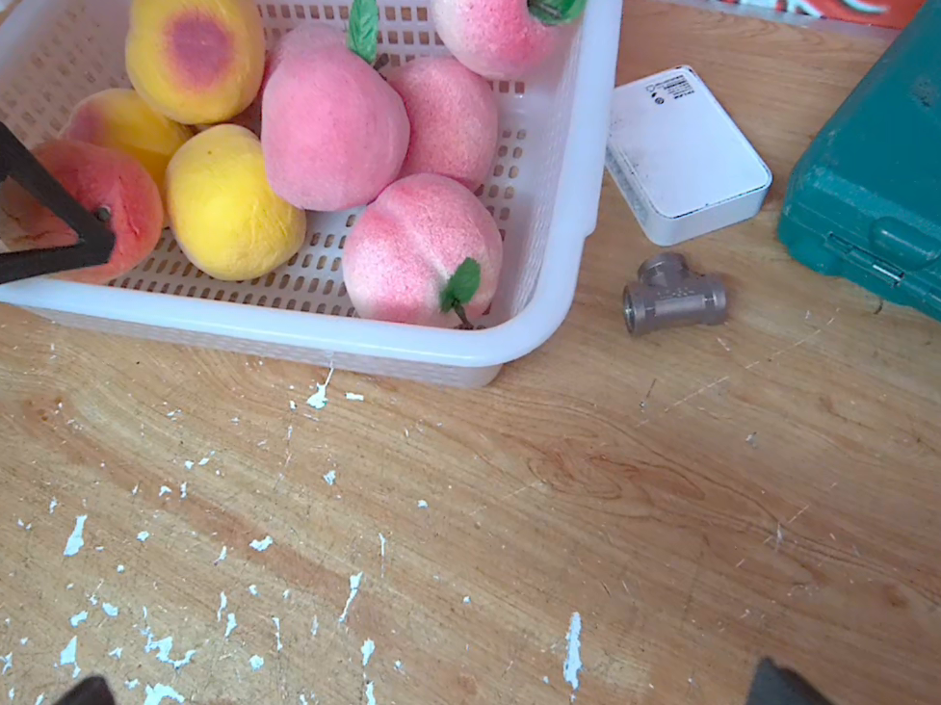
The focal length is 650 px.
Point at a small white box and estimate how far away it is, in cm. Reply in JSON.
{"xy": [690, 173], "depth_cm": 36.6}
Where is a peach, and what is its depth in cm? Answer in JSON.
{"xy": [427, 225], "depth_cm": 30.4}
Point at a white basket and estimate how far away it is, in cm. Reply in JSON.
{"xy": [47, 57], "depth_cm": 40.6}
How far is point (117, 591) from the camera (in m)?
0.319
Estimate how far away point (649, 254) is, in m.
0.370
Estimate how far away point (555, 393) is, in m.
0.338
